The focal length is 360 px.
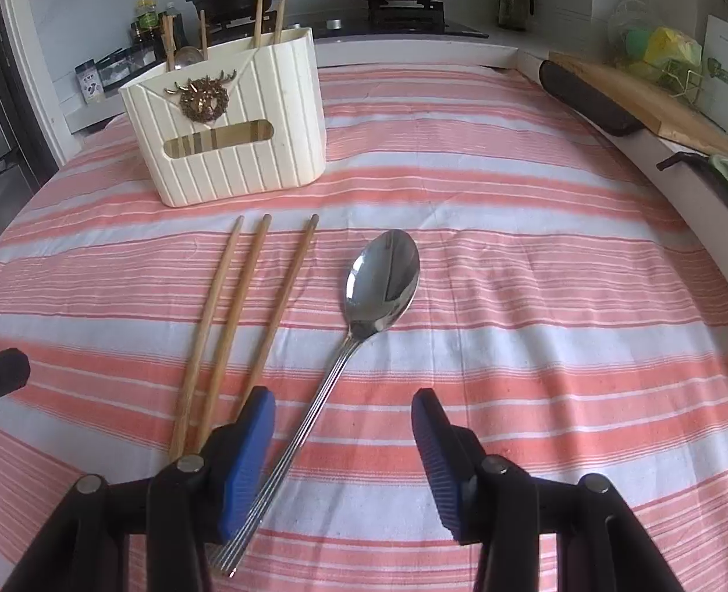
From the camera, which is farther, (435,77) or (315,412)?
(435,77)

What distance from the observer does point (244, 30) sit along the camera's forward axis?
691mm

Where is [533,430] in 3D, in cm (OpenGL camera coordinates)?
(8.1, -6.3, -14.7)

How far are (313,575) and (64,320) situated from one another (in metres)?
0.256

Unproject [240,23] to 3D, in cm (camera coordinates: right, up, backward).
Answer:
(-31.5, 73.3, -70.7)

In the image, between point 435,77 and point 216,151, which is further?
point 435,77

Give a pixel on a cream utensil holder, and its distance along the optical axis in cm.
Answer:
[230, 147], 25.5 cm

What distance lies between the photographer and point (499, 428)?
0.151 metres

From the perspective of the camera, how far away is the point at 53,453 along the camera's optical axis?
0.452ft

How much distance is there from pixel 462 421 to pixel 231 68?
0.875 feet

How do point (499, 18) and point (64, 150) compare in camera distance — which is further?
point (499, 18)

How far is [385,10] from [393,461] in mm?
926

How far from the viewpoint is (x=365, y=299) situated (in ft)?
0.641

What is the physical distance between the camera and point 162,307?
21.0 cm

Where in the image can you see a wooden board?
[638, 94]

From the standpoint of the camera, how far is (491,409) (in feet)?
0.517

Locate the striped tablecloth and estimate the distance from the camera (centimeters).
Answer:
(550, 363), 16.8 centimeters

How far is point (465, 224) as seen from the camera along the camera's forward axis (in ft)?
0.810

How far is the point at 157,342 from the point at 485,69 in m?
0.692

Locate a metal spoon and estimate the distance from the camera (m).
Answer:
[382,281], 0.197 m

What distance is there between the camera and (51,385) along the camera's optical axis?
0.170 m
